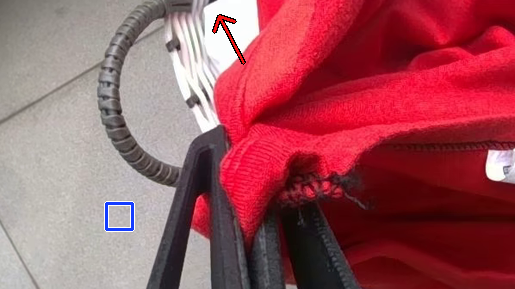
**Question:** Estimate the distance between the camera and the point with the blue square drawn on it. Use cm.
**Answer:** ~76.4 centimetres

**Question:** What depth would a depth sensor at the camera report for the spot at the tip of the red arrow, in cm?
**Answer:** ~36.1 centimetres

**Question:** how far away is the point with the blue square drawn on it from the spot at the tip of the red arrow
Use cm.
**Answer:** ~47.4 centimetres

